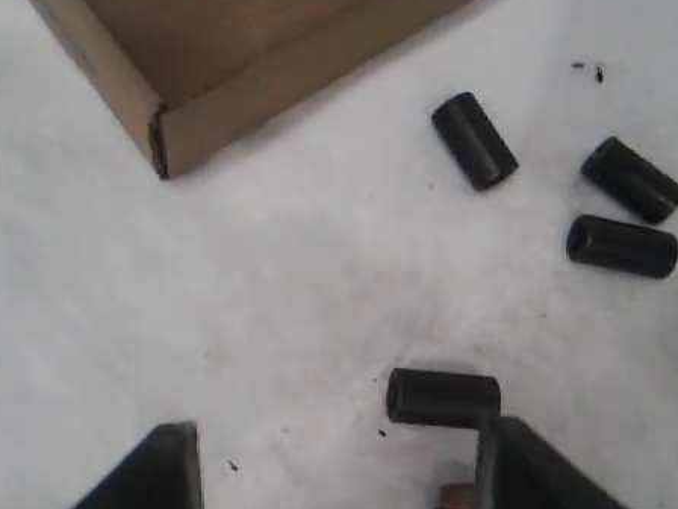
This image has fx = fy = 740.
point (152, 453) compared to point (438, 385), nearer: point (152, 453)
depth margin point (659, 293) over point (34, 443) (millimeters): 53
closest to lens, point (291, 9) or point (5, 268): point (5, 268)
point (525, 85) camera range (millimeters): 301
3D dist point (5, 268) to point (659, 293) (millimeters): 234
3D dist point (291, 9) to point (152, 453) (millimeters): 226
